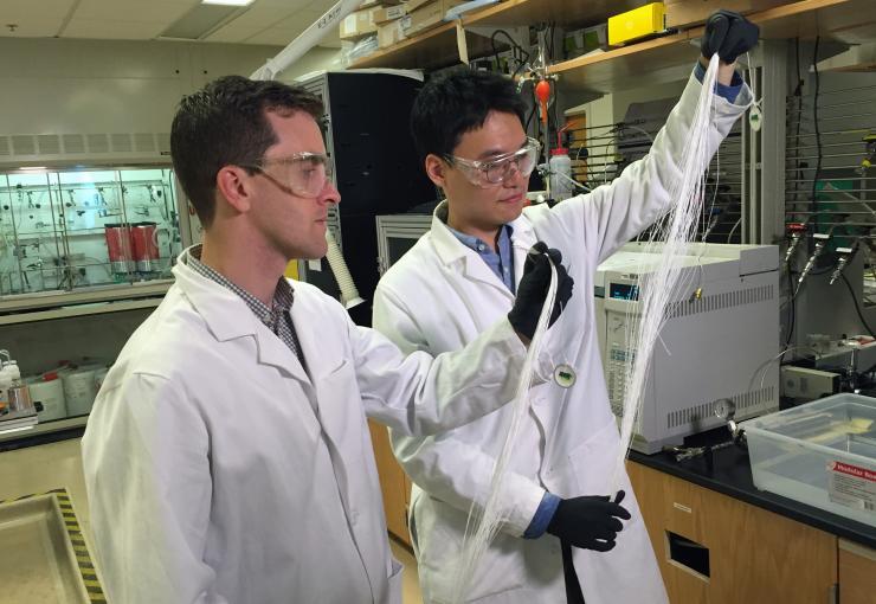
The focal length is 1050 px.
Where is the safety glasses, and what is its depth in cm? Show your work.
Pixel: (498, 165)
Endpoints: (463, 173), (538, 156)
Size in pixels = sqrt((538 - 463)^2 + (173 - 156)^2) = 77 px
True size ≈ 14.5 cm
Distance = focal length * true size / size in pixels = 1050 * 14.5 / 77 = 197.7 cm
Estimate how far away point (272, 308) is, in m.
1.794
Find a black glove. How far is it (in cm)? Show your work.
Pixel: (539, 289)
Endpoints: (523, 334), (552, 249)
Size in pixels = sqrt((552 - 523)^2 + (334 - 249)^2) = 90 px
True size ≈ 14.7 cm
Distance = focal length * true size / size in pixels = 1050 * 14.7 / 90 = 171.5 cm
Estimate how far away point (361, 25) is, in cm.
365.7
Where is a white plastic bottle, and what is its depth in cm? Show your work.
Pixel: (560, 174)
Endpoints: (559, 147), (561, 200)
Size in pixels = sqrt((561 - 559)^2 + (200 - 147)^2) = 53 px
True size ≈ 14.3 cm
Distance = focal length * true size / size in pixels = 1050 * 14.3 / 53 = 283.3 cm
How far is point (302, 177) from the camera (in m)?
1.722
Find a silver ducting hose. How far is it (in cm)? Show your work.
Pixel: (341, 272)
Endpoints: (326, 230), (354, 306)
Size in pixels = sqrt((354 - 326)^2 + (306 - 230)^2) = 81 px
True size ≈ 26.3 cm
Distance = focal length * true size / size in pixels = 1050 * 26.3 / 81 = 340.9 cm
